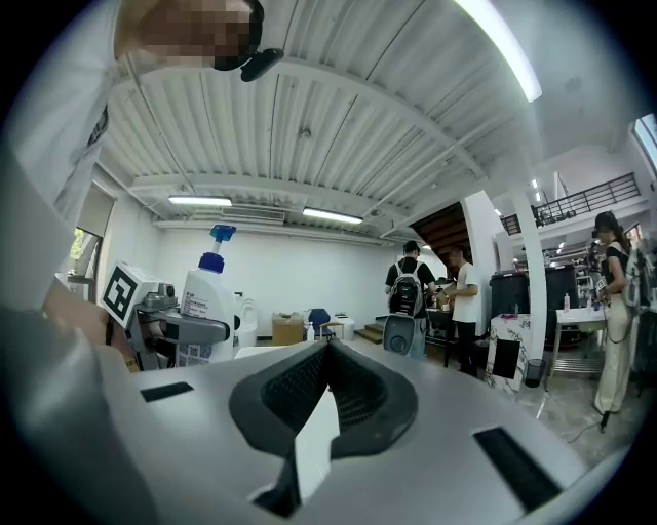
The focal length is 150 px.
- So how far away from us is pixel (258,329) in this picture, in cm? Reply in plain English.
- The depth of pixel (258,329) is 317.2 cm.
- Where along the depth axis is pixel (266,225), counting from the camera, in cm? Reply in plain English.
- Pixel (266,225) appears at a camera distance of 321.1 cm.
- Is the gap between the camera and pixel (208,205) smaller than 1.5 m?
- Nope.
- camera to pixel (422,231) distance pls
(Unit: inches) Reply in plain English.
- The distance between the lens and pixel (422,231) is 137.1 in.
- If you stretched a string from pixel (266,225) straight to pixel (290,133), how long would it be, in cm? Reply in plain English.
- The straight-line distance between pixel (266,225) and pixel (290,133) is 211.9 cm.
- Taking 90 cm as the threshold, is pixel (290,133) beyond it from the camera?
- Yep.
